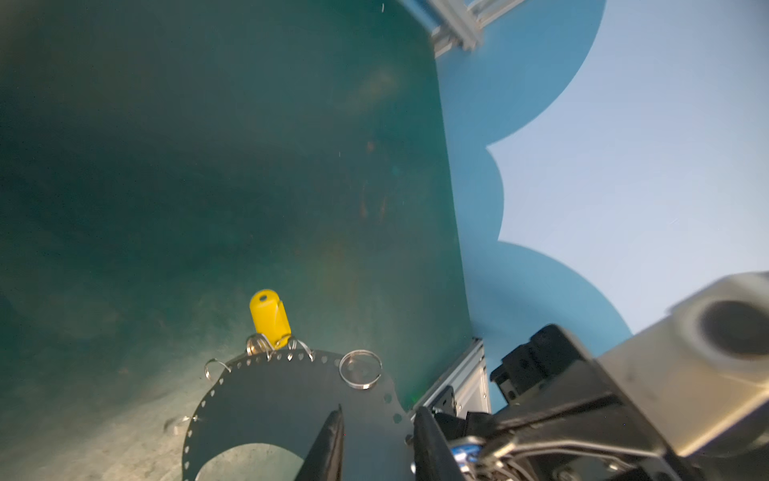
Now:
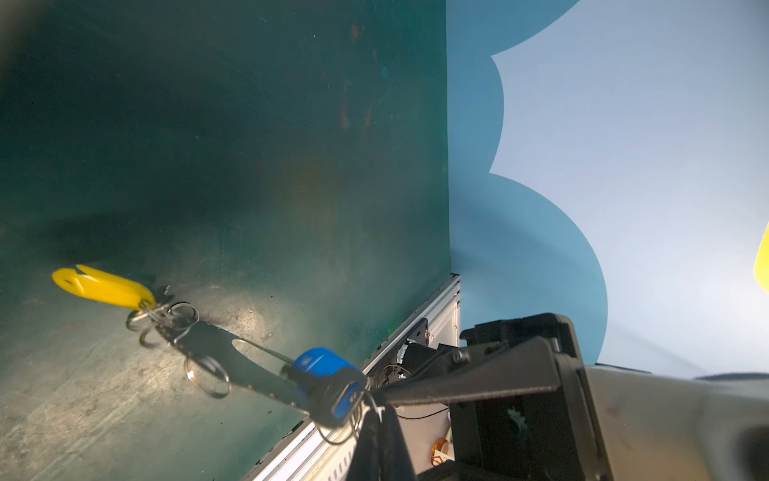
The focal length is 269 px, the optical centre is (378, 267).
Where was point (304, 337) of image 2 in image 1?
hidden
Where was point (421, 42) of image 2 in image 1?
[424, 145]
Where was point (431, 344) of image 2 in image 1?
[460, 413]
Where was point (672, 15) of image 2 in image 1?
[631, 109]
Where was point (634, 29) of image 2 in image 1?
[602, 120]
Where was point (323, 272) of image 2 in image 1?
[348, 342]
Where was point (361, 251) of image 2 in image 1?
[381, 320]
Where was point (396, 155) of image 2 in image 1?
[409, 233]
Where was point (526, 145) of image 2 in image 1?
[528, 215]
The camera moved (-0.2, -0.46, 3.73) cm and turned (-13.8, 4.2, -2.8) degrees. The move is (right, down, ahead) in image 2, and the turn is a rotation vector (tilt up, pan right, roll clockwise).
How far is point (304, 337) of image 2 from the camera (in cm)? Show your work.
Same point in image 1: hidden, so can't triangulate
Depth by eye ≈ 32.8 cm
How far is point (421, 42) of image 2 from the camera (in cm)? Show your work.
Same point in image 1: (424, 145)
Lens distortion: small, but non-square pixels can throw off triangulation
Depth by eye ≈ 46.3 cm
